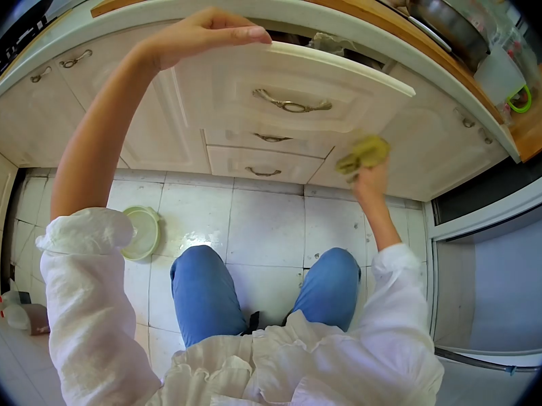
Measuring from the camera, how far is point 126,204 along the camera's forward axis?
72.2 centimetres

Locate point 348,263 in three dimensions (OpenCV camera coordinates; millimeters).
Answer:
(209, 160, 512)

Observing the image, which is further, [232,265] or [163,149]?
[232,265]

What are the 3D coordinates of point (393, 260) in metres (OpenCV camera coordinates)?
(0.238, 0.111, 0.343)

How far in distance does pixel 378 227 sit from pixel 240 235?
1.713ft

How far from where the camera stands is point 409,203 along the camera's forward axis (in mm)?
964

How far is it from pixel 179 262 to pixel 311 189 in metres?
0.625

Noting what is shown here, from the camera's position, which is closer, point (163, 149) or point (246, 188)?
point (163, 149)

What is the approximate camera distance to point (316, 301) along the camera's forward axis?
466mm

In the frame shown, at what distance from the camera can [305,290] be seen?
0.520 meters

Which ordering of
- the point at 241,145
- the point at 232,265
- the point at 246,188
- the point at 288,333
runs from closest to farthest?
the point at 288,333
the point at 241,145
the point at 232,265
the point at 246,188

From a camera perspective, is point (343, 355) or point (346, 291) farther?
point (346, 291)

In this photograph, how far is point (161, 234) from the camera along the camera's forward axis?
70.4 cm

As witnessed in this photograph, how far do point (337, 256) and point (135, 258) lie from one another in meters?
0.696

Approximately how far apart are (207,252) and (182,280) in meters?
0.092

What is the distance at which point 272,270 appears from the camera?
75.8 centimetres

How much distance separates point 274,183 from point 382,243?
1.811 feet

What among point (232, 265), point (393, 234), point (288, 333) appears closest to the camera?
point (288, 333)

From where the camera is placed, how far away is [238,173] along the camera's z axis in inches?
28.22

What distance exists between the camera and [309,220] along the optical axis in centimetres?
83.9

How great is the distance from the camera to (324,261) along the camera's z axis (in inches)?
20.92

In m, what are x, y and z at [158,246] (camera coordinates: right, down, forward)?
(-0.429, 0.167, 0.699)

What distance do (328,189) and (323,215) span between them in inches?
4.48
